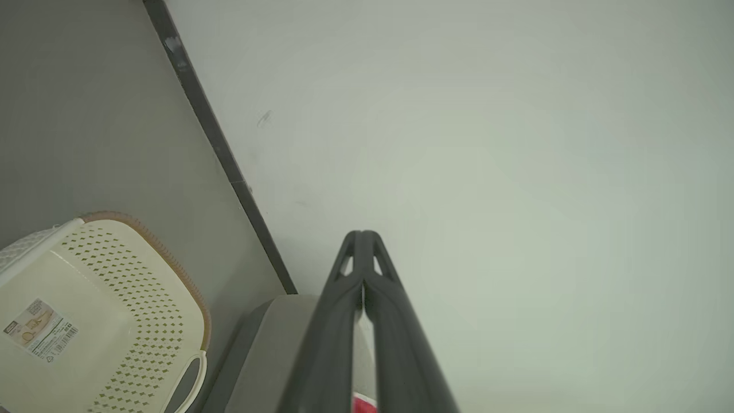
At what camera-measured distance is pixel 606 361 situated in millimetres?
1005

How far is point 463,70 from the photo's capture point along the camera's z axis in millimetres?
638

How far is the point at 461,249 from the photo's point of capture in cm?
86.3

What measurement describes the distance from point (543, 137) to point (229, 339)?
1.010 metres

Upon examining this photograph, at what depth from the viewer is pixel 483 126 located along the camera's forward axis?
68.9cm

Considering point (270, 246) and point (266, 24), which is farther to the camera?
point (270, 246)

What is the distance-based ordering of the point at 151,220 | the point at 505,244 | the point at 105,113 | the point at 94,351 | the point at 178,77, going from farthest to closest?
1. the point at 505,244
2. the point at 178,77
3. the point at 151,220
4. the point at 105,113
5. the point at 94,351

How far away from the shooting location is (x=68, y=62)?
1.464ft

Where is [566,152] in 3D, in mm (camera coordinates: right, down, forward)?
(486, -165, 664)

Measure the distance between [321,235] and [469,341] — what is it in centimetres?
71.1

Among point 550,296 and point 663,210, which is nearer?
point 663,210

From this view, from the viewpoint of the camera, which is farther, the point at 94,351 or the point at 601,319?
the point at 601,319

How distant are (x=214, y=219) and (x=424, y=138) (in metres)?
0.616

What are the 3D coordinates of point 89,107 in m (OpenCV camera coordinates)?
(-0.516, -0.210, 0.482)

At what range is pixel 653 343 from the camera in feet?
2.988

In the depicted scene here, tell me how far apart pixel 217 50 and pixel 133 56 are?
0.175 metres

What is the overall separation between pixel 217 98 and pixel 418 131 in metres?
0.522

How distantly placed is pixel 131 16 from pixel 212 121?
268mm

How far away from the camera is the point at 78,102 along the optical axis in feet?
1.518

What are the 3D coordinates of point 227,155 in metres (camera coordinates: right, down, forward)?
(-0.396, -0.184, 0.774)

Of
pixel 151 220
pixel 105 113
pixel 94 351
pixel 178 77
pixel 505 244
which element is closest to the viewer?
pixel 94 351

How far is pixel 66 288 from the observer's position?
0.402 meters

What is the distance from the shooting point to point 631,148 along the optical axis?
614 mm
